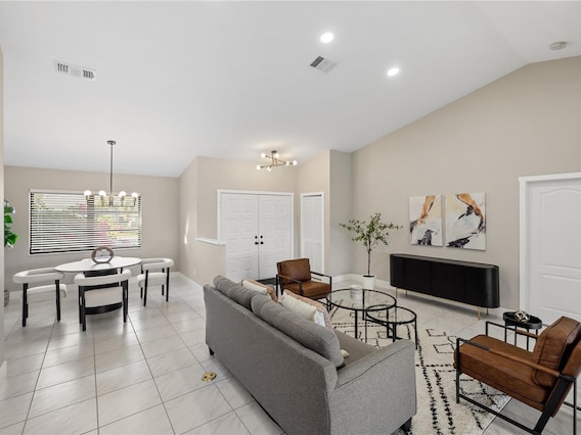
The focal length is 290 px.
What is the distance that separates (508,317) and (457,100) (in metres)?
3.56

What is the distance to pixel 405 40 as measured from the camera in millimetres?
3306

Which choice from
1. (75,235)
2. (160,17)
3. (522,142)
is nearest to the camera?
(160,17)

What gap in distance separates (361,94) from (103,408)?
464 cm

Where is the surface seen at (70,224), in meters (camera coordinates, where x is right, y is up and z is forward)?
(-4.39, -0.13, 6.03)

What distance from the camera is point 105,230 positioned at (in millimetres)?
6349

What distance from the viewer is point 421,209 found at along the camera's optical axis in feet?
17.1

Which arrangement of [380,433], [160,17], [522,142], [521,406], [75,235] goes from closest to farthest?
[380,433]
[521,406]
[160,17]
[522,142]
[75,235]

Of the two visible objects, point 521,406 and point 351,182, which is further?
point 351,182

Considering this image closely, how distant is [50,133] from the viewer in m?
4.54

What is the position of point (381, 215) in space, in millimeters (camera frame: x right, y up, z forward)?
(1866, 32, 5963)

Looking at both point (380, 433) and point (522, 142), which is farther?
point (522, 142)

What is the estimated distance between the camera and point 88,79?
3400 mm

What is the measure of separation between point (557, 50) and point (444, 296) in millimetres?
3562

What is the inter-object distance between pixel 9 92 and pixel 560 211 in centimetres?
695

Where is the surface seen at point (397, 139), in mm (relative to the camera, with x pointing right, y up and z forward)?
(2109, 1537, 5700)

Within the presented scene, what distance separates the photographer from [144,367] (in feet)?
9.86

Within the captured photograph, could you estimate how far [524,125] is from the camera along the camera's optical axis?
4.00 metres

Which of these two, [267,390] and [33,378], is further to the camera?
[33,378]

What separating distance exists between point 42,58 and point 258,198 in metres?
4.26

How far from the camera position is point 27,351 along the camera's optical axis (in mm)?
3359

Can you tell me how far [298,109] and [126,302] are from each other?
3835 millimetres

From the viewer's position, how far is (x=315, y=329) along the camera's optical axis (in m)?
1.83
